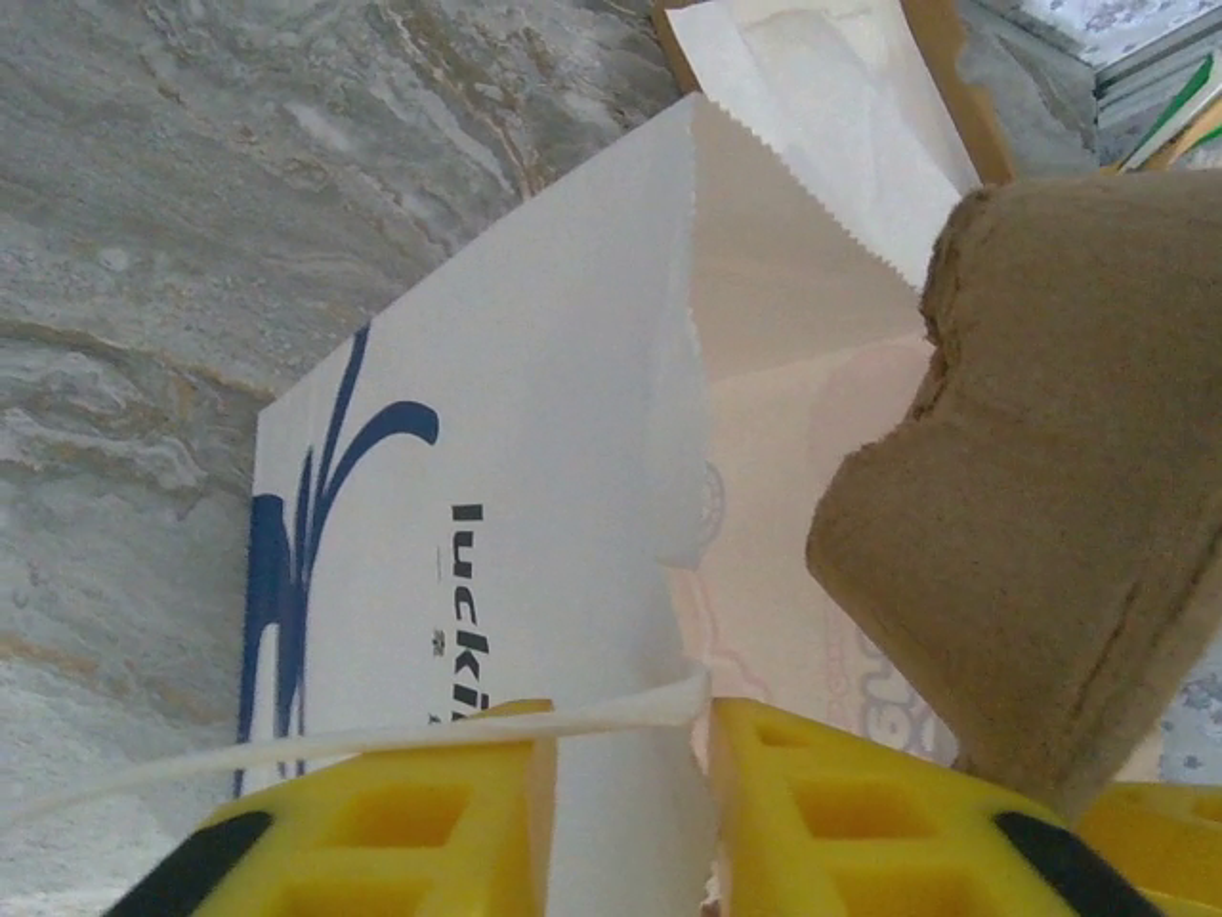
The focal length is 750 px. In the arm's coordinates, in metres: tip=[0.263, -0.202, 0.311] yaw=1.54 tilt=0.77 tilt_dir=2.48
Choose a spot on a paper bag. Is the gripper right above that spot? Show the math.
Paper bag: pixel (482, 482)
Where the gripper would land: (455, 673)
Offset right in the picture: about 0.003 m
Offset up in the picture: about 0.040 m
Picture right, in the arm's axes = (cos(yaw), sin(yaw)) = (cos(1.54), sin(1.54)) = (0.031, 1.000)
Picture up, in the arm's axes = (-sin(yaw), cos(yaw)) = (-1.000, 0.031)
Move = offset right * picture right + offset up * picture up = 0.003 * (0.031, 1.000) + 0.040 * (-1.000, 0.031) = (-0.040, 0.004) m
Target = tip + move = (0.263, -0.202) + (-0.040, 0.004) = (0.223, -0.198) m
Distance to move = sqrt((-0.040)^2 + 0.004^2) = 0.040 m
Lined up (within 0.02 m)? 0.040 >= 0.02, so no
